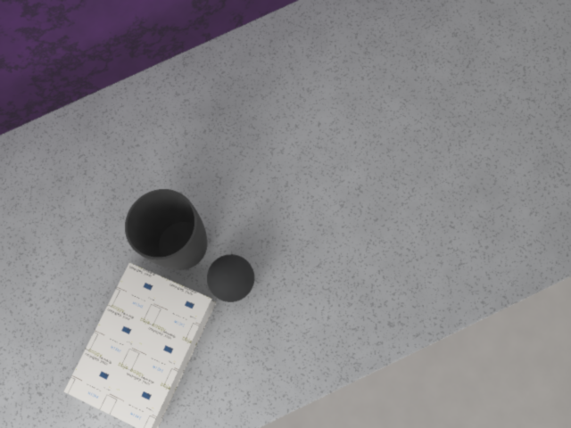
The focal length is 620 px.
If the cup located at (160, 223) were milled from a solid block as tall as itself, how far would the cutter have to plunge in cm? around 11.1 centimetres
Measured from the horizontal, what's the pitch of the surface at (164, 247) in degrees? around 0°
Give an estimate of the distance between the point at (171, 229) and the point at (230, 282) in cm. around 14.8 centimetres
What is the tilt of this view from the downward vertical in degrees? around 17°
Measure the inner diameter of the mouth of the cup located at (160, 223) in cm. around 8.8 centimetres
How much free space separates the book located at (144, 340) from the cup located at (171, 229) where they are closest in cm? around 1.3 centimetres
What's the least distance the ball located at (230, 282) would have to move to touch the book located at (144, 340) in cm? around 0.5 centimetres
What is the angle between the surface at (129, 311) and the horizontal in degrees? around 0°
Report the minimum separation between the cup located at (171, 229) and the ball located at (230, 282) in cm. around 2.1 centimetres
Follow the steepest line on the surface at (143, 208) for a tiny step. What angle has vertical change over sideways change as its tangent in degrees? around 88°
